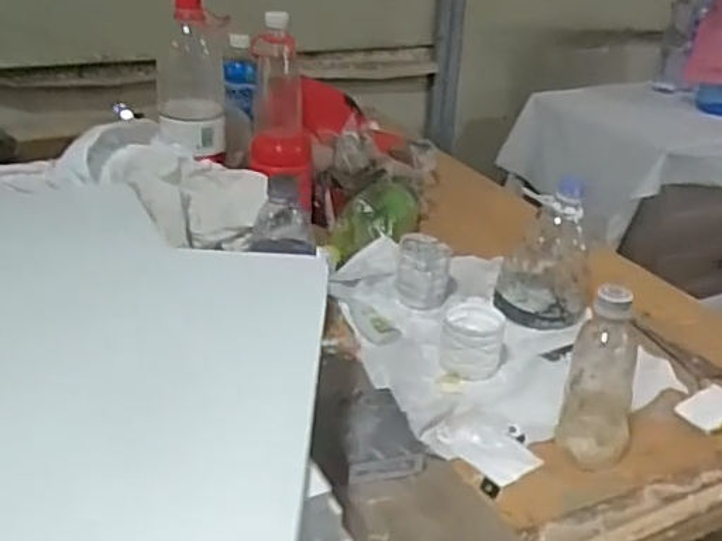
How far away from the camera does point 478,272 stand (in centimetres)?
99.8

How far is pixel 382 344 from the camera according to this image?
84.7 centimetres

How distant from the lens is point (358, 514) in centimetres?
64.4

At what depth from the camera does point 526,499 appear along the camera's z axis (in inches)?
26.36

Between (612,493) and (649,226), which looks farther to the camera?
(649,226)

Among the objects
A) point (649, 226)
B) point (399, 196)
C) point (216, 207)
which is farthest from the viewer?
point (649, 226)

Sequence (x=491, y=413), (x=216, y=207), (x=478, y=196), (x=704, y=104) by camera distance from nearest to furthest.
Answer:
(x=491, y=413)
(x=216, y=207)
(x=478, y=196)
(x=704, y=104)

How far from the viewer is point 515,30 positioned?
1794 mm

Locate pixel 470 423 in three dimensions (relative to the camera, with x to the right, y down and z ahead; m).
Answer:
(0.102, 0.142, 0.736)

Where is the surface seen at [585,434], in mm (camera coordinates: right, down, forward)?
(198, 144, 695)

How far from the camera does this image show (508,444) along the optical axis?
0.72 m

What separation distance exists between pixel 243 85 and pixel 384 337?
0.50 meters

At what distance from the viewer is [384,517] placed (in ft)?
2.10

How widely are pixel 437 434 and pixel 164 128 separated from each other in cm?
50.6

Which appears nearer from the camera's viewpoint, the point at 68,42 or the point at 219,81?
the point at 219,81

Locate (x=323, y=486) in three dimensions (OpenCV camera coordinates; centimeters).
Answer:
(-2.2, 13.0, 47.8)

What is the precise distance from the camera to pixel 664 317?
3.165 feet

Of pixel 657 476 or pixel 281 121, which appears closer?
pixel 657 476

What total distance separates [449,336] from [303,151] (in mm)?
363

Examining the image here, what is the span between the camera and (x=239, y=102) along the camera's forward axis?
1136 mm

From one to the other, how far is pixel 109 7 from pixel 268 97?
2.648ft

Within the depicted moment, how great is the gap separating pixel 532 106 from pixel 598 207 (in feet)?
0.88

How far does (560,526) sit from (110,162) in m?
0.61
